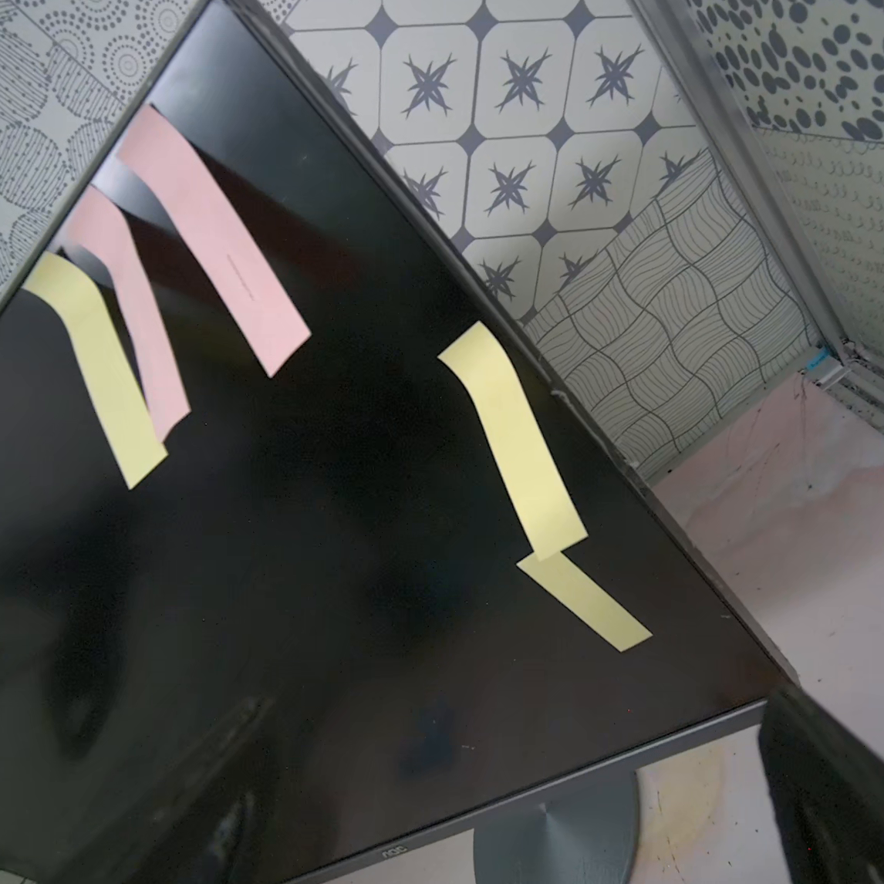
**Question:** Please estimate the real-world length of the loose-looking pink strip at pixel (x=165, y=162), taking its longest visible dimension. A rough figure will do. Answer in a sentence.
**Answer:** The object referred to as the loose-looking pink strip at pixel (x=165, y=162) is roughly 75 mm long.

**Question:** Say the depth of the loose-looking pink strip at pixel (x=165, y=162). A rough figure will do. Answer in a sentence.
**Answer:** Along the camera's viewing axis, the loose-looking pink strip at pixel (x=165, y=162) is 147 mm out.

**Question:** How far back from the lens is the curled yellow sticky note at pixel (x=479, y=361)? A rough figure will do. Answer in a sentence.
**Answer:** Seen from the camera, the curled yellow sticky note at pixel (x=479, y=361) lies at a depth of 175 mm.

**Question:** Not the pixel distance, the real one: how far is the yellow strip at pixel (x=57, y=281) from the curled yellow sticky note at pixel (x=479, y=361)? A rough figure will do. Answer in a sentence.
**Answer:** The curled yellow sticky note at pixel (x=479, y=361) lies at a distance from the yellow strip at pixel (x=57, y=281) of about 138 mm.

